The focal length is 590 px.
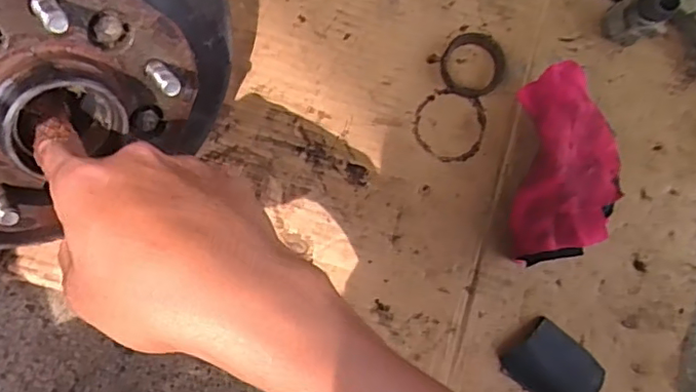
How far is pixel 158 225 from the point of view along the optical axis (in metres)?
0.237

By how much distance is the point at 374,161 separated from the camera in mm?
460

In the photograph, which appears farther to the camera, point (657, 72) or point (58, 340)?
point (657, 72)

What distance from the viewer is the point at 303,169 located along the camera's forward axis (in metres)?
0.458

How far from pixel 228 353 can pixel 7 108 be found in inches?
6.47

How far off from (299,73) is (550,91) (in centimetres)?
19.1

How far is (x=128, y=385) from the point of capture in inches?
17.29

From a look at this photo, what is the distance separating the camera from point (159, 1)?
0.359 m

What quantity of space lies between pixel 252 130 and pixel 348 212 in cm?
9.8

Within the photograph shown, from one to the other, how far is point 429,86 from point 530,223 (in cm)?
13.3

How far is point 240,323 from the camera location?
219 millimetres

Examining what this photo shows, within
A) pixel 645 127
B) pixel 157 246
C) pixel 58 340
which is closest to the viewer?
pixel 157 246

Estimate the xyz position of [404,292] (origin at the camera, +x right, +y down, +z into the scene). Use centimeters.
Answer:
(4.4, 7.6, 45.7)

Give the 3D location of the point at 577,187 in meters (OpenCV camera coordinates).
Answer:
(0.164, -0.006, 0.418)

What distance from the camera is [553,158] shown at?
42.4 cm

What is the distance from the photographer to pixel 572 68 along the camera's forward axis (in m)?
0.443

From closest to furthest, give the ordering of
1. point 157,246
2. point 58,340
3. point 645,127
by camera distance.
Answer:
point 157,246 → point 58,340 → point 645,127

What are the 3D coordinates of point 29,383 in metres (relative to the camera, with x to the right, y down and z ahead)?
(-0.234, 0.138, 0.430)

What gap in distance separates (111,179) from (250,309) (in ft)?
0.286

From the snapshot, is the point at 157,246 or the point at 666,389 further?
the point at 666,389

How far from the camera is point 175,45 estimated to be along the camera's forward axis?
332 mm

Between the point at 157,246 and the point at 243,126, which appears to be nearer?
the point at 157,246

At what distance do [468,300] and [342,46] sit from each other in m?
0.223
